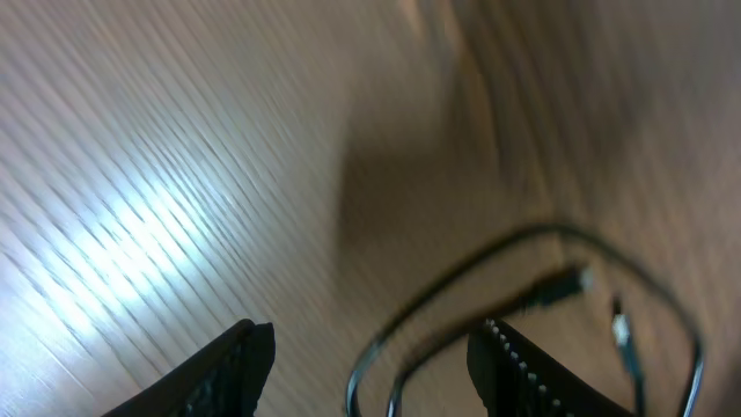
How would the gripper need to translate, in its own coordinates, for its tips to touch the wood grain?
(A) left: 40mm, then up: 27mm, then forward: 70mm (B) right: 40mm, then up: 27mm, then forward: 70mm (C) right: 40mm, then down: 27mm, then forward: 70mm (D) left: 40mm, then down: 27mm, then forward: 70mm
A

